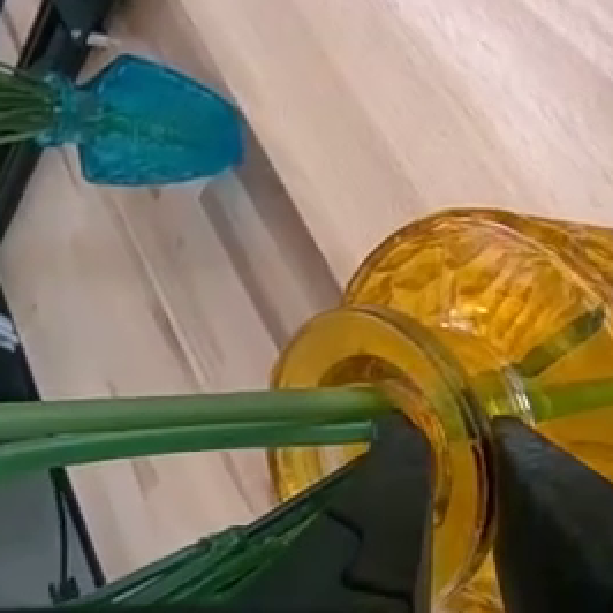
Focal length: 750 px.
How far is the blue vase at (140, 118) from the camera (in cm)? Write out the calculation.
Physical size ≈ 8.2 cm
Opposite edges: (140, 58), (140, 185)
Size in the image = 185 - 58 = 127 px
Depth = focal length * physical size / size in the image = 750 * 8.2 / 127 = 48.4 cm
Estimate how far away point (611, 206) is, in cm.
19.8
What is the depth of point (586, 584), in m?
0.063
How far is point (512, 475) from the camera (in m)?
0.085
